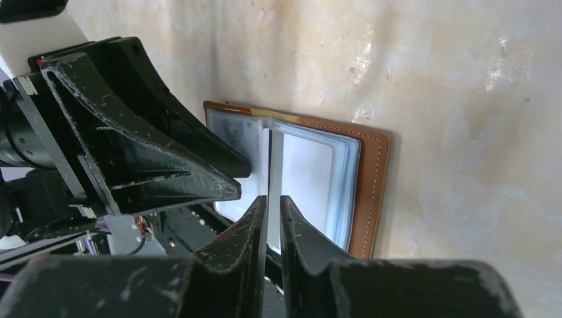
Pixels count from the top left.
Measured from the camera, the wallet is 6 inches away.
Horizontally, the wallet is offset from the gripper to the right.
